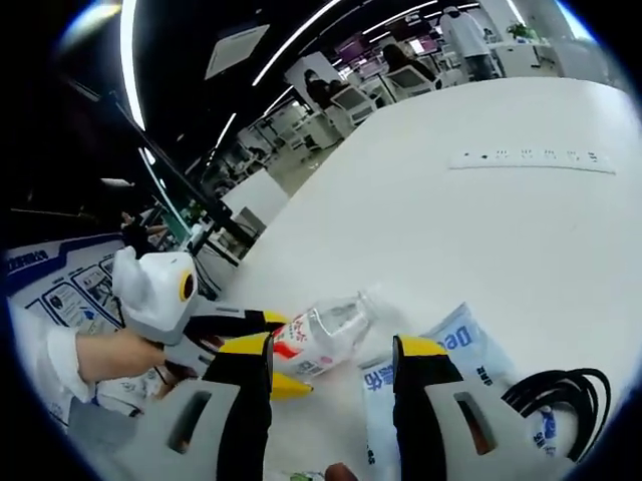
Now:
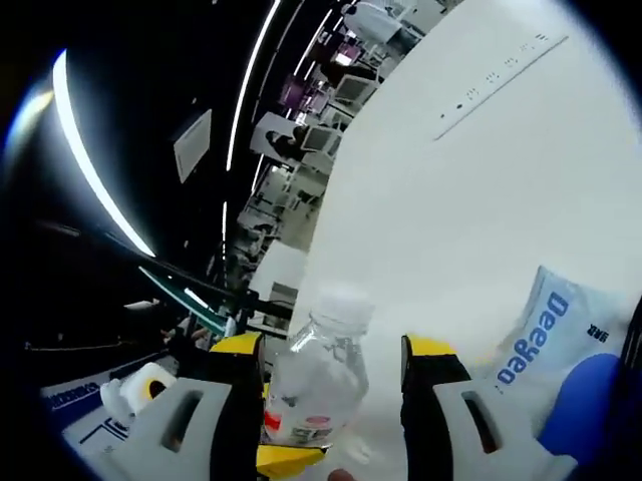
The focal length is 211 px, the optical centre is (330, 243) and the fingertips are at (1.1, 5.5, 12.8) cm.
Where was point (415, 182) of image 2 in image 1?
[411, 193]
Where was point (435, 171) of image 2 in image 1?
[432, 194]
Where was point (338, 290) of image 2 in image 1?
[302, 240]
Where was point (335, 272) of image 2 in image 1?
[307, 227]
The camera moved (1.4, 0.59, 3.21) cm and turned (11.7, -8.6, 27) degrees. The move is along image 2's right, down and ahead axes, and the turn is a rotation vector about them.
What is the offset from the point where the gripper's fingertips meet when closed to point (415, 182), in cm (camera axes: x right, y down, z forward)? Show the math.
In image 1: (411, 193)
Lens distortion: too large to triangulate
Depth ≈ 25.7 cm
Right of the camera ≈ 11.4 cm
Down from the camera ≈ -8.1 cm
From the fingertips = (right, down, depth) − fingertips = (11.4, -8.1, 25.7) − (1.1, 5.5, 12.8) = (10.3, -13.6, 12.9) cm
Between the fingers? no
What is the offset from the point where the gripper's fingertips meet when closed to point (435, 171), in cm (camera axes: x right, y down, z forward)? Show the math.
In image 1: (432, 194)
Lens distortion: too large to triangulate
Depth ≈ 22.4 cm
Right of the camera ≈ 12.8 cm
Down from the camera ≈ -8.8 cm
From the fingertips = (right, down, depth) − fingertips = (12.8, -8.8, 22.4) − (1.1, 5.5, 12.8) = (11.7, -14.3, 9.6) cm
Between the fingers? no
